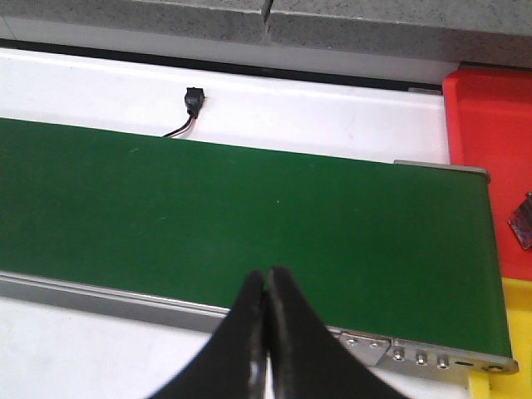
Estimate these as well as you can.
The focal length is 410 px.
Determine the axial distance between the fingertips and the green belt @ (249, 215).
Approx. 8.0 inches.
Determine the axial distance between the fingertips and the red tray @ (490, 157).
Approx. 12.9 inches.
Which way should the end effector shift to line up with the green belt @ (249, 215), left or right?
Left, I think.
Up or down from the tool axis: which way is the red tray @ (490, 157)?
To aim directly at the red tray @ (490, 157), the end effector must shift, in its own frame, down.
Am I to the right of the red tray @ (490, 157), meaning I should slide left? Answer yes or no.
No
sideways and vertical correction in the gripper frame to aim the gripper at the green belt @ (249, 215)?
Go 0.6 inches to the left and 2.5 inches down.
